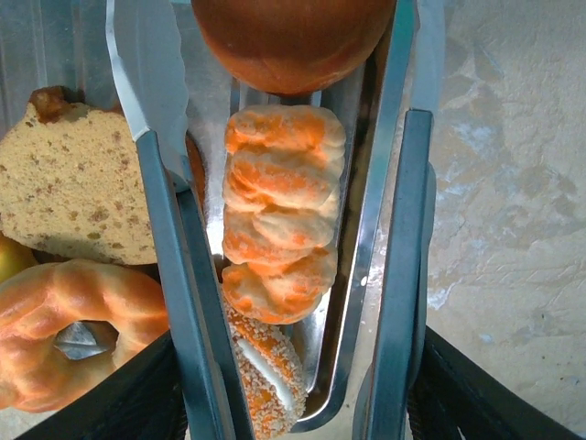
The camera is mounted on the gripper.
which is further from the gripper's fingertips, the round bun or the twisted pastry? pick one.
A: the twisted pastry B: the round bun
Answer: B
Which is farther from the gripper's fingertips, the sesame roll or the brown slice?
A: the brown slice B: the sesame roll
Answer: A
